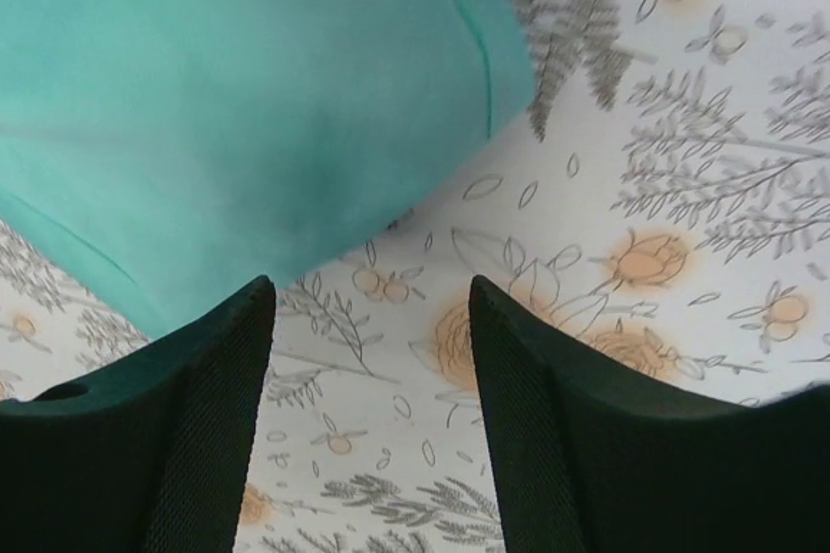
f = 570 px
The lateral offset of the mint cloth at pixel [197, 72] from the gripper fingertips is 4.9 cm to the left.
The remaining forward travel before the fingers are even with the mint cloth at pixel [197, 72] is 5.2 cm.
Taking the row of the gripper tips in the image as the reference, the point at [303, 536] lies below it.
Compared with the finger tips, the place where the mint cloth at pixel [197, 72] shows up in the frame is higher.
